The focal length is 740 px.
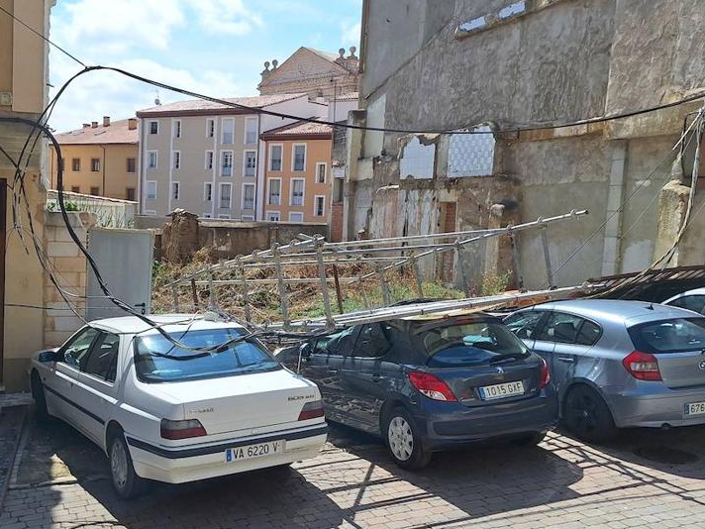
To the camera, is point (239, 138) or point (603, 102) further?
point (239, 138)

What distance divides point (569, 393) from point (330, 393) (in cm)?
250

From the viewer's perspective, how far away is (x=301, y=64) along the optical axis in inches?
2524

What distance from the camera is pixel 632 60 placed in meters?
13.6

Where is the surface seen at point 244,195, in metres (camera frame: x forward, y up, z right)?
(58.24, 5.47, -8.65)

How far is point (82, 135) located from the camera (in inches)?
2730

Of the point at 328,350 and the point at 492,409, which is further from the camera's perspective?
the point at 328,350

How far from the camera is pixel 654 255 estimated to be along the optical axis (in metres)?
13.3

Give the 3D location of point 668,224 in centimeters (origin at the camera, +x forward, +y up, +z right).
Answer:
(1281, 68, 523)

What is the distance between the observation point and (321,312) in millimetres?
12904

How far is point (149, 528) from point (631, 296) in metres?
7.84

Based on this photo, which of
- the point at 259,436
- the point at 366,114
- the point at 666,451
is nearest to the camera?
the point at 259,436

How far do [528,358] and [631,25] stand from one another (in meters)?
8.90

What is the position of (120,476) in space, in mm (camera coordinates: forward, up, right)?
(6148, -1768, -1948)

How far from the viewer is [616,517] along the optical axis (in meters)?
6.06

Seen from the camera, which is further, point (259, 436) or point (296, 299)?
point (296, 299)

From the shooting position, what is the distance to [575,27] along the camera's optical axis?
15131 mm

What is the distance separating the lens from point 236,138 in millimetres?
57598

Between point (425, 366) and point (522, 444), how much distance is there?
1577 mm

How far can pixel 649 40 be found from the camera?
13.2 metres

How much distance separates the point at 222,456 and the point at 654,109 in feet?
33.3

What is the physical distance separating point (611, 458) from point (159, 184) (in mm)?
56544

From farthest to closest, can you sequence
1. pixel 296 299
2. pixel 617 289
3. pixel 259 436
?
pixel 296 299
pixel 617 289
pixel 259 436
